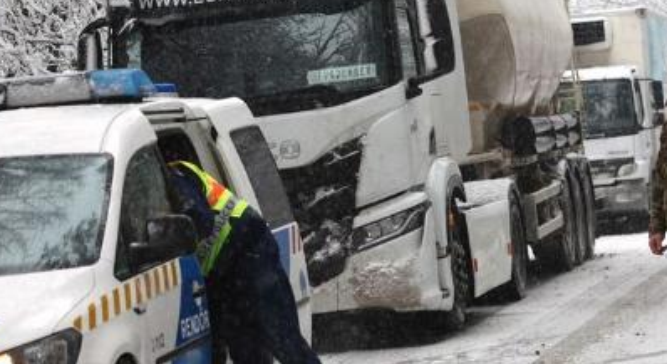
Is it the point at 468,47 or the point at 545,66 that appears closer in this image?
the point at 468,47

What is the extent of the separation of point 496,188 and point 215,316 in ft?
22.6

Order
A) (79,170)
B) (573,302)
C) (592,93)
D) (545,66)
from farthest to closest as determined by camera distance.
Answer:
(592,93)
(545,66)
(573,302)
(79,170)

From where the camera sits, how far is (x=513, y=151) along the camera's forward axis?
1667cm

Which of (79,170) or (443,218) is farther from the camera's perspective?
(443,218)

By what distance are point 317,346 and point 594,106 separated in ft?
38.7

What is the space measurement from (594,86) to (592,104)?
328mm

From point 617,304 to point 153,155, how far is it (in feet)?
25.2

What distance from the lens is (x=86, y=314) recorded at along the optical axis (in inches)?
266

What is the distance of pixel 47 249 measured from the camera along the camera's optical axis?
23.6 feet

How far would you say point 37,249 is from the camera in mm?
7181

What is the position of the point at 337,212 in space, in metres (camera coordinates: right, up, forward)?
(0.03, -0.22, 12.62)

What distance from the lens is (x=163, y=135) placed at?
864 cm

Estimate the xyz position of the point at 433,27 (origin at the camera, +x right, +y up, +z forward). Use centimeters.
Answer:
(75, 116, 1286)

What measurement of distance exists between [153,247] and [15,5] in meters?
7.14

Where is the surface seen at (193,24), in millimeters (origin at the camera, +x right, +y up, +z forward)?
(-1036, 1169, 12837)

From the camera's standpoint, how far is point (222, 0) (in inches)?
501

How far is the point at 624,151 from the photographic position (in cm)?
2450

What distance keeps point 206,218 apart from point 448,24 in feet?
16.8

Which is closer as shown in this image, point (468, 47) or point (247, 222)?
point (247, 222)

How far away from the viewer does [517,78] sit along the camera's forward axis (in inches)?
642

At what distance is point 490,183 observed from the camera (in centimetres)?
1496

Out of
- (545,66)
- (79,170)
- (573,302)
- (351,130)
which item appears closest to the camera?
(79,170)
